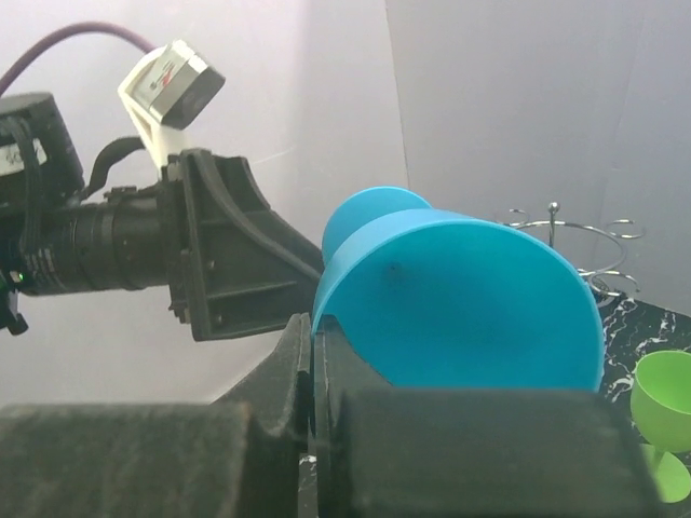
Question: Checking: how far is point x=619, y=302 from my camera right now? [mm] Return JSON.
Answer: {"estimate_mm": 817}

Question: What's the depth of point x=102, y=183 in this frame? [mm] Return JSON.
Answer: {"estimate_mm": 285}

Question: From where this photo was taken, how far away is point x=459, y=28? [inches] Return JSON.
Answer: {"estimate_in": 31.3}

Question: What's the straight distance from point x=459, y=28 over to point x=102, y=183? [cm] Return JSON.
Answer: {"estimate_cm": 70.1}

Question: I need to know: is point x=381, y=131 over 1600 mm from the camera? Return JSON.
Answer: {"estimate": false}

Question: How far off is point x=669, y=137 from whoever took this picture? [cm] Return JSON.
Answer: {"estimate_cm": 66.5}

